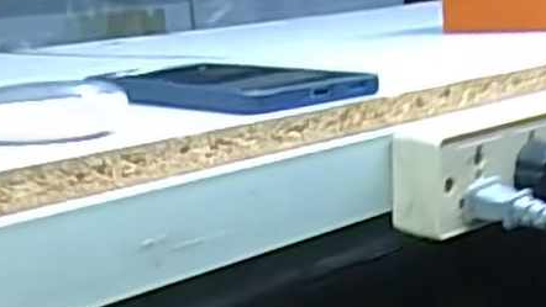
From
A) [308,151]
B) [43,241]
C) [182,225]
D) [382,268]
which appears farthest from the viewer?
[382,268]

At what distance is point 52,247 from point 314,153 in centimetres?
12.5

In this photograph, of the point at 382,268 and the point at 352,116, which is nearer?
the point at 352,116

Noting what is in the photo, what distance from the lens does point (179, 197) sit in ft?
1.131

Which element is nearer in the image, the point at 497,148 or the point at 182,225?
the point at 182,225

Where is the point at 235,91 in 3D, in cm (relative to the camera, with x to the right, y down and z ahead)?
(-1.6, -2.7, 39.1)

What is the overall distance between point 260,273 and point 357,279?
30.7cm

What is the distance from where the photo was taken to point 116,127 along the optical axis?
14.48 inches

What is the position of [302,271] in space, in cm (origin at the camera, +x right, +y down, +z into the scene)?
(6.0, 24.2, 178.3)

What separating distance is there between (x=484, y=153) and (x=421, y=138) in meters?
0.038

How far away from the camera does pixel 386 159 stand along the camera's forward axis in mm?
418

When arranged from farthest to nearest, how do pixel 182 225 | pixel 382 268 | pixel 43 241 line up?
pixel 382 268 > pixel 182 225 > pixel 43 241

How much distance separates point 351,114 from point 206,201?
9.3 cm

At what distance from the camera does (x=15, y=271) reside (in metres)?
0.306

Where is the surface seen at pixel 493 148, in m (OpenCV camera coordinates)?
(0.108, -0.003, 0.421)

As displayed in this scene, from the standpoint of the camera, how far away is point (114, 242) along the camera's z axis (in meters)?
0.328

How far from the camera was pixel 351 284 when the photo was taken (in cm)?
149.8

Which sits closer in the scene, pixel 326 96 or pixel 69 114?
pixel 69 114

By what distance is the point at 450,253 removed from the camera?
4.896 feet

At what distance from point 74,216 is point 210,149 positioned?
0.064 metres

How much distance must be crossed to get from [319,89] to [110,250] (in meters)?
0.130

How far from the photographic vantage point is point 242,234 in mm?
365

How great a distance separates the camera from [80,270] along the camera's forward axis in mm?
320
